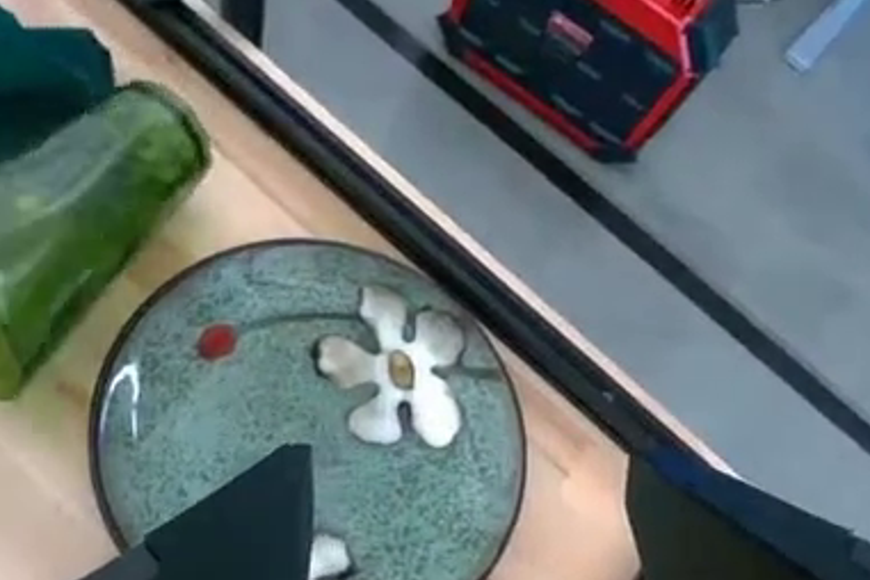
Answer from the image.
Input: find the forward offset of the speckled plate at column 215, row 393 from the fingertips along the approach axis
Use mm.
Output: approximately 244 millimetres
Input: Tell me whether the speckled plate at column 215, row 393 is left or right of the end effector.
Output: left
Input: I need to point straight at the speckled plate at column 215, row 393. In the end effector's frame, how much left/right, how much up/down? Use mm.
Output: left by 109 millimetres; down by 94 millimetres
